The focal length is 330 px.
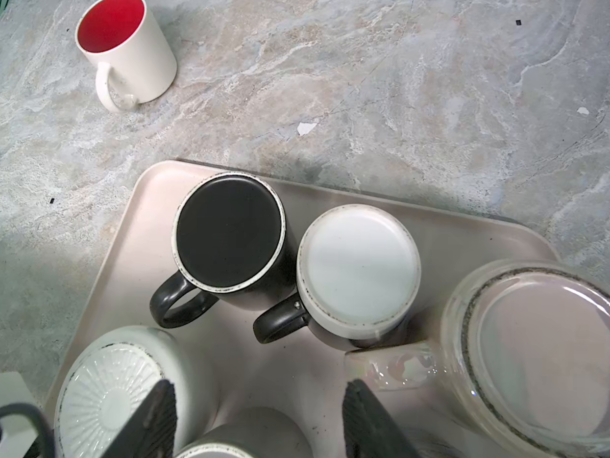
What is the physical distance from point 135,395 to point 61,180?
287mm

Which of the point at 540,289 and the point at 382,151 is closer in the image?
the point at 540,289

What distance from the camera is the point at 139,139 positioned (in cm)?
36.3

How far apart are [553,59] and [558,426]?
0.329m

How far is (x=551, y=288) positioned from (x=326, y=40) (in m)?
0.323

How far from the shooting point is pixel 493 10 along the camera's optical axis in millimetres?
373

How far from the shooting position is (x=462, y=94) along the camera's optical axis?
1.130 feet

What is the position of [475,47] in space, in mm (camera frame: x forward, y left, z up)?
(360, -172, 176)

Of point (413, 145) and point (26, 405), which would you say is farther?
point (413, 145)

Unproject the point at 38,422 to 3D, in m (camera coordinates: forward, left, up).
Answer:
(0.127, 0.111, -0.075)

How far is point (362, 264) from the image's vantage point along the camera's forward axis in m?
0.196

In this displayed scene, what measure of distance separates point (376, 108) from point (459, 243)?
0.480 ft

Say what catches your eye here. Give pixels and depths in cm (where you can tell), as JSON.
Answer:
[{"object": "black handle", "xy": [282, 320], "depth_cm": 22.7}, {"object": "glass mug", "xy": [553, 367]}, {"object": "upside-down black mug", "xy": [230, 229], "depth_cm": 21.5}]

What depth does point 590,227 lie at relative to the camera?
0.981 feet

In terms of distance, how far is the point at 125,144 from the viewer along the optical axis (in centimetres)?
36.2

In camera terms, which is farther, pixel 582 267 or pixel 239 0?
pixel 239 0

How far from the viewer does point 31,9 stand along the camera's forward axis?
0.459m

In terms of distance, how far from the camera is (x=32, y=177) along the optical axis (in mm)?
358
